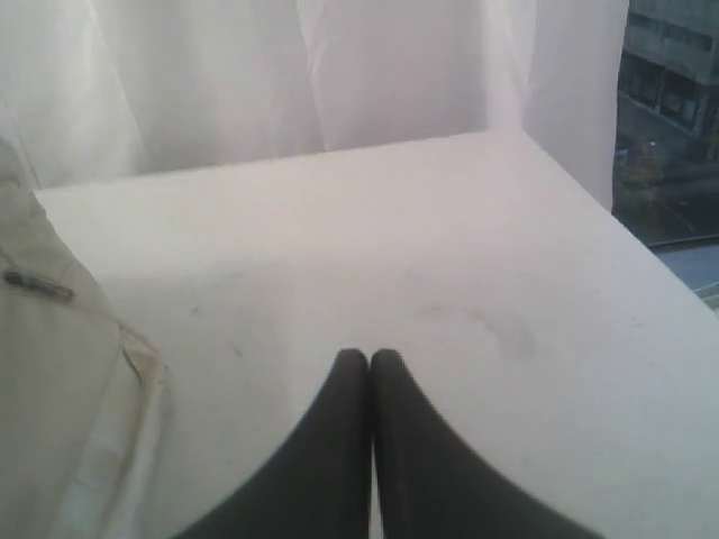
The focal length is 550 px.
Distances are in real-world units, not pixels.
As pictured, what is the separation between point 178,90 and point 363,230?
38.6cm

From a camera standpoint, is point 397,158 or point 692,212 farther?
point 692,212

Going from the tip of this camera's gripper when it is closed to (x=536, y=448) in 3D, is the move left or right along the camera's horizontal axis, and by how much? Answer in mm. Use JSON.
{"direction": "right", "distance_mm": 101}

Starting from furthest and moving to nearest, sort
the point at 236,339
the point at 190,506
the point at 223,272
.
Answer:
the point at 223,272
the point at 236,339
the point at 190,506

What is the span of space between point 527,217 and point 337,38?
0.386 meters

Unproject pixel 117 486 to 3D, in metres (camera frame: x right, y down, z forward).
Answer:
(-0.141, 0.140, 0.326)

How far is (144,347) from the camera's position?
433mm

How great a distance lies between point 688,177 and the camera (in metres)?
2.294

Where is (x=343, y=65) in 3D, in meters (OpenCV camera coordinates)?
(-0.021, -0.254, 0.781)

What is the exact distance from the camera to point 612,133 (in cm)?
83.6

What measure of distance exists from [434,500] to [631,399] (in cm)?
32.8

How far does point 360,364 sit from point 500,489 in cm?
4.6

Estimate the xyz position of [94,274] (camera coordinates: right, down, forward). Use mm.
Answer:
(-262, 28, 554)

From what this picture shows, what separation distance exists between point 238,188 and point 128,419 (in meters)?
0.378

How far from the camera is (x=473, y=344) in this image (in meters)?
0.404

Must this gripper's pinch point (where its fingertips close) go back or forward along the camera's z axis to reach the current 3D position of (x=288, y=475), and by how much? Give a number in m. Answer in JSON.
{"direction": "back", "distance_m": 0.047}

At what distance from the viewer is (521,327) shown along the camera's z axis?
413 millimetres

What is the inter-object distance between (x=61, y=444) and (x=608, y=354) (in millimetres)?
356

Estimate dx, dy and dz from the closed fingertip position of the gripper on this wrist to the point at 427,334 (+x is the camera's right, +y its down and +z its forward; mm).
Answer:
(51, 33, 299)

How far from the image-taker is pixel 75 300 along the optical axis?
39.4cm

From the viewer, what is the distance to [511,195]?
0.598 meters

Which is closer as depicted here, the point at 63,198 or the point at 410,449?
the point at 410,449

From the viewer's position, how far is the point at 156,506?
1.051 ft

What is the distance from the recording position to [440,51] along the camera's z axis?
78.4 centimetres

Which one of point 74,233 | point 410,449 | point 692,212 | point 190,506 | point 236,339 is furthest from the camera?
point 692,212

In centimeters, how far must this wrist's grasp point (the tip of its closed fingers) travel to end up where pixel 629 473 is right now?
24.9
